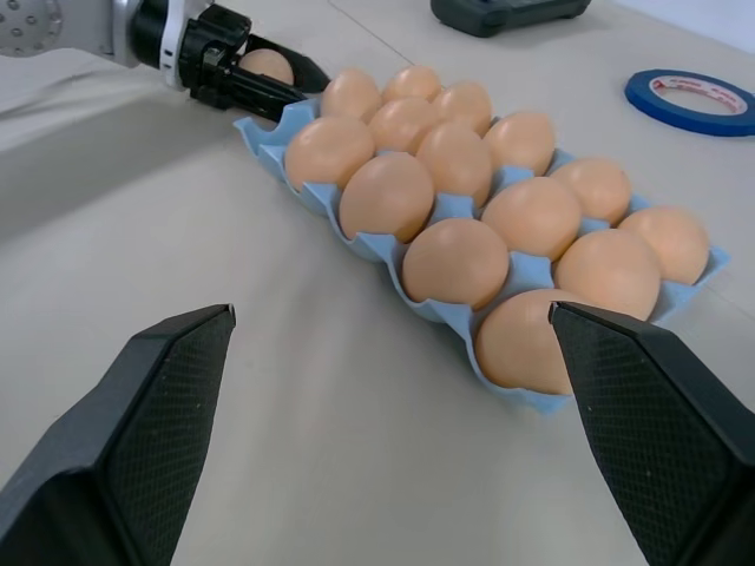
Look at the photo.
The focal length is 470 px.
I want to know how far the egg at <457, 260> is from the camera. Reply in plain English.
The depth is 18.6 cm.
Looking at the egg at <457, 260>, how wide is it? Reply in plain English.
roughly 4.3 cm
